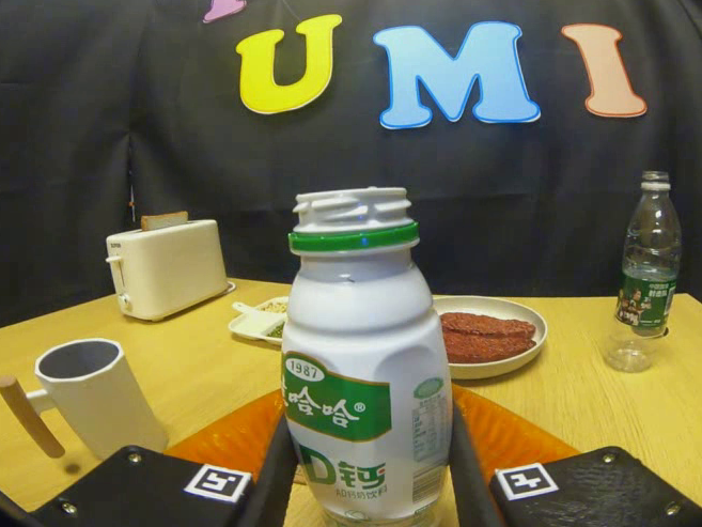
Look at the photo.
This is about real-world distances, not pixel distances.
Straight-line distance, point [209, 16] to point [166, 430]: 125.3 cm.
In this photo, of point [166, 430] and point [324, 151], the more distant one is point [324, 151].
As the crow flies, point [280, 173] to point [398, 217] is 78.5 cm.
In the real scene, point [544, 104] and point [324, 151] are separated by 50.6 cm, point to point.
